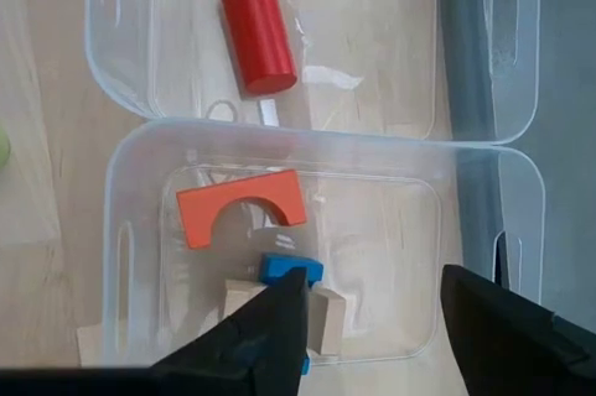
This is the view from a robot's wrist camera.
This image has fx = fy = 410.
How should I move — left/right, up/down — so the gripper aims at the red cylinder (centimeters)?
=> left by 4.6 centimetres, up by 6.4 centimetres
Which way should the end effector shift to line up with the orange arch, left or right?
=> left
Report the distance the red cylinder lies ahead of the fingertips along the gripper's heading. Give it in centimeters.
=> 13.0 centimetres
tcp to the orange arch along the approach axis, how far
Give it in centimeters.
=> 10.6 centimetres
